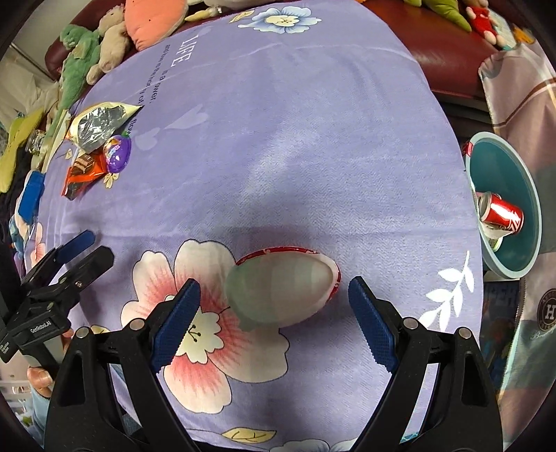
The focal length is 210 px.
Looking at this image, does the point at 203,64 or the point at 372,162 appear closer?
the point at 372,162

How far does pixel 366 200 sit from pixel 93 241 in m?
0.286

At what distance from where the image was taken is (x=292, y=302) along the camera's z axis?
0.425 ft

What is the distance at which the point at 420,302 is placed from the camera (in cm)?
12.7

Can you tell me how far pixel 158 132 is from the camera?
0.216 metres

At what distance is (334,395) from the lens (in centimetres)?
12.2

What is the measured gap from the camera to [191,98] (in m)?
0.218

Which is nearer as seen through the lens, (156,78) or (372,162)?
(372,162)

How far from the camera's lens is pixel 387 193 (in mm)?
150

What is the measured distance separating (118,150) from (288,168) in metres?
0.218

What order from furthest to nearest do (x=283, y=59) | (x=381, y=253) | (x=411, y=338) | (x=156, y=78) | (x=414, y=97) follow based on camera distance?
1. (x=156, y=78)
2. (x=283, y=59)
3. (x=414, y=97)
4. (x=381, y=253)
5. (x=411, y=338)

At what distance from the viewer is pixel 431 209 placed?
140 millimetres

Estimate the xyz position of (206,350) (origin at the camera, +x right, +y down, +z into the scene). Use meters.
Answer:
(-0.058, 0.106, 0.150)

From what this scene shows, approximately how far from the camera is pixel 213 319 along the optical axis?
154mm

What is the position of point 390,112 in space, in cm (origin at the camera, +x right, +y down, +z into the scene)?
(11.1, -10.9, 16.4)

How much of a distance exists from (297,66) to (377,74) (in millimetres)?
93

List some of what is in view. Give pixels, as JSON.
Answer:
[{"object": "snack wrappers", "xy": [94, 146]}]

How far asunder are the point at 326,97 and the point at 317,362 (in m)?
0.232
